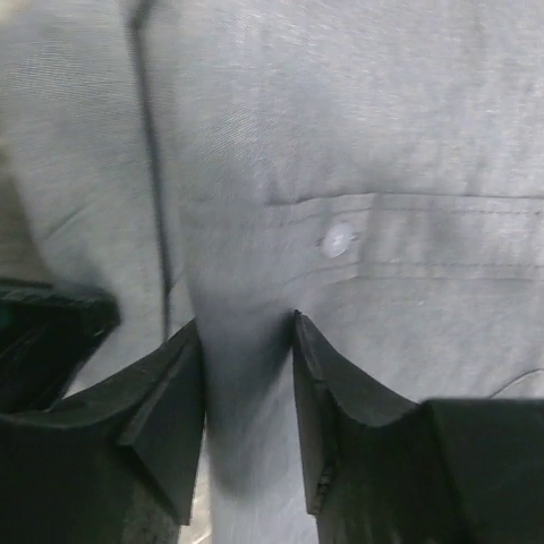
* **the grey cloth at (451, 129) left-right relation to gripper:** Right.
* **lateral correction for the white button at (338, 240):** Right.
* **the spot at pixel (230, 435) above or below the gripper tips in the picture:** Below.
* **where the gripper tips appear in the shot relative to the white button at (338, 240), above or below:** Below.
